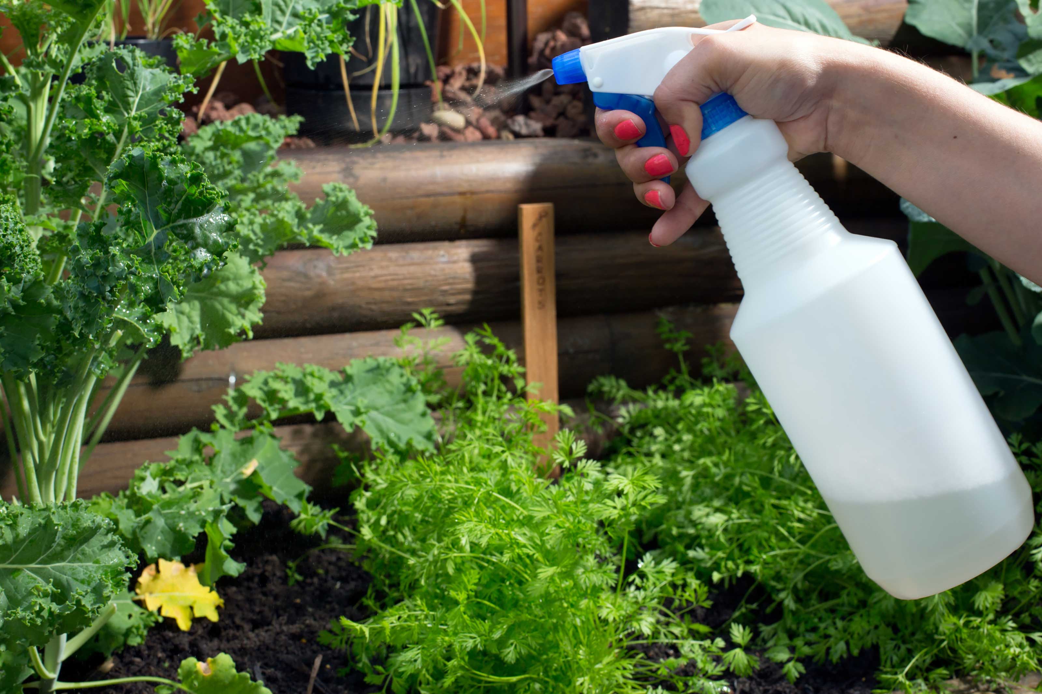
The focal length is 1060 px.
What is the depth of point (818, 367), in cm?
41.7
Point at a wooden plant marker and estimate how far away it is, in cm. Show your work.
Position in the image: (539, 311)
Endpoints: (535, 203), (551, 476)
Size in the image = √((551 - 535)² + (476 - 203)²) = 273 px
Real size ≈ 19.2 cm
Depth = focal length · real size / size in the image = 1060 · 19.2 / 273 = 74.5 cm
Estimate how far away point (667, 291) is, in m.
0.837
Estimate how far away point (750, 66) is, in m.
0.422
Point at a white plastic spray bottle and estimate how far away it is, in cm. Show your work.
Position in the image: (837, 346)
Endpoints: (637, 33), (983, 570)
Size in the image = √((983 - 637)² + (570 - 33)²) = 639 px
Real size ≈ 25.1 cm
Depth = focal length · real size / size in the image = 1060 · 25.1 / 639 = 41.6 cm
